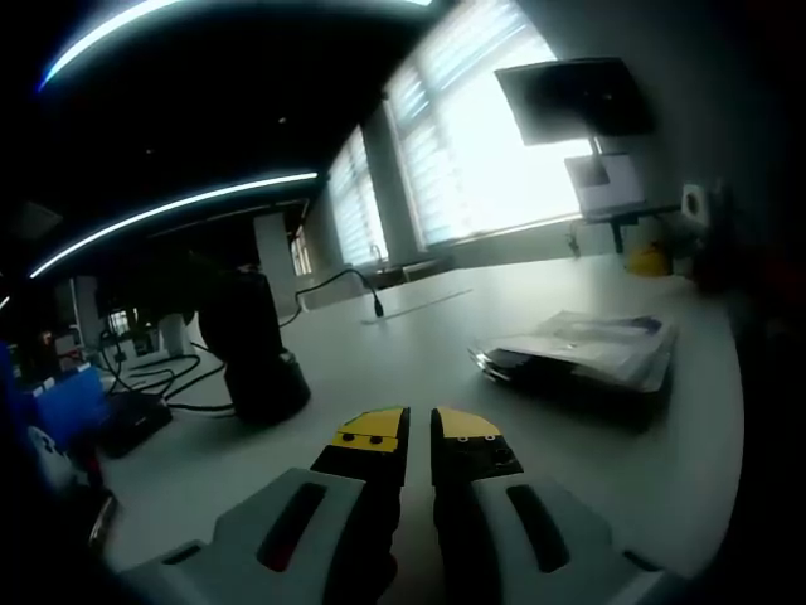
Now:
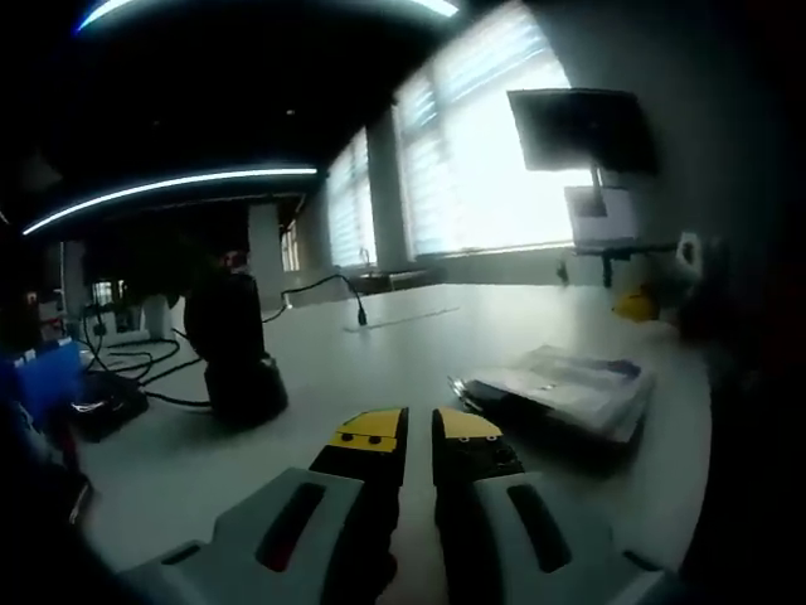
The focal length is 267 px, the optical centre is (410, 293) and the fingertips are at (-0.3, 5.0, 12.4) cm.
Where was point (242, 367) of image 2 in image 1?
[260, 365]
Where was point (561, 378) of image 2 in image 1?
[583, 338]
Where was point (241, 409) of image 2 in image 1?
[263, 407]
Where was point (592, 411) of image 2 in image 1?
[618, 365]
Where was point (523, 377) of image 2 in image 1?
[545, 341]
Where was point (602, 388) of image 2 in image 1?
[625, 343]
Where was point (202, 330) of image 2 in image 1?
[216, 334]
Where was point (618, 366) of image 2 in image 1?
[639, 322]
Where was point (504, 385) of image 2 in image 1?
[527, 349]
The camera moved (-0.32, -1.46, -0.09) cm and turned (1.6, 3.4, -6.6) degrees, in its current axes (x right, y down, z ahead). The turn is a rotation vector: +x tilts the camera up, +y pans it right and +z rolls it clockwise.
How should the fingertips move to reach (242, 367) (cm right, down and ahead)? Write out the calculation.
In image 1: (260, 365)
Lens distortion: too large to triangulate
Depth ≈ 19.9 cm
Right of the camera ≈ -15.1 cm
Down from the camera ≈ 6.6 cm
Offset = (right, down, depth) − fingertips = (-15.1, 6.6, 19.9) − (-0.3, 5.0, 12.4) = (-14.8, 1.6, 7.5) cm
Between the fingers? no
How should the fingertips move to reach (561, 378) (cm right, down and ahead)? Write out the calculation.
In image 1: (583, 338)
Lens distortion: too large to triangulate
Depth ≈ 19.7 cm
Right of the camera ≈ 13.1 cm
Down from the camera ≈ 7.4 cm
Offset = (right, down, depth) − fingertips = (13.1, 7.4, 19.7) − (-0.3, 5.0, 12.4) = (13.4, 2.4, 7.3) cm
Between the fingers? no
